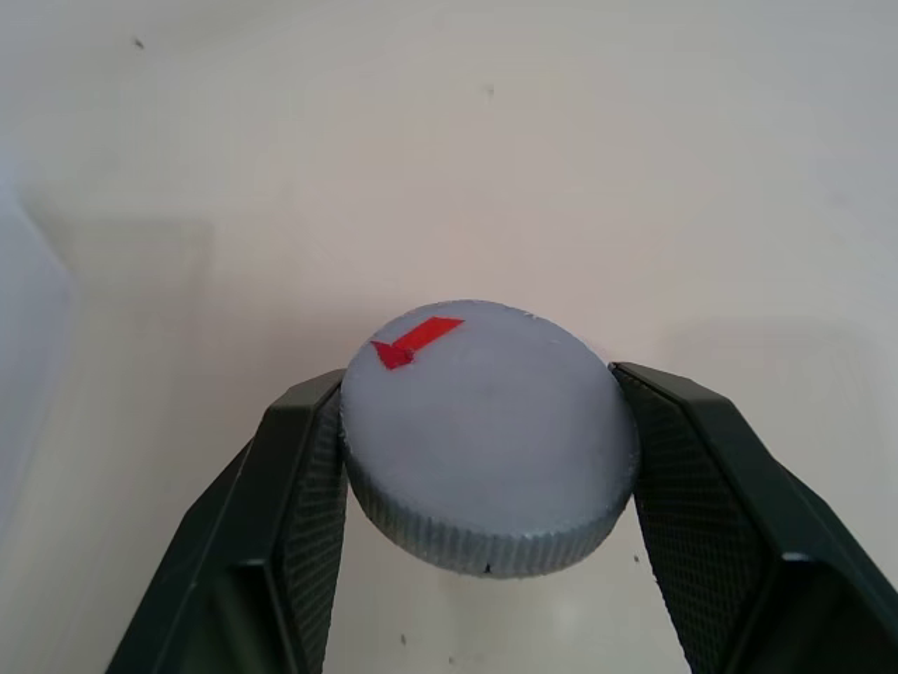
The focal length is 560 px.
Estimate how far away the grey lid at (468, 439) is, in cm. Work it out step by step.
Physical size ≈ 4.5 cm
Edge pixels: (343, 439), (636, 439)
Apparent size = 636 − 343 = 293 px
Distance from the camera = focal length × physical size / apparent size = 560 × 4.5 / 293 = 8.6 cm
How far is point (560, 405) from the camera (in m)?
0.087
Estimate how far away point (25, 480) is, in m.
0.130
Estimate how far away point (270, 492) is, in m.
0.064
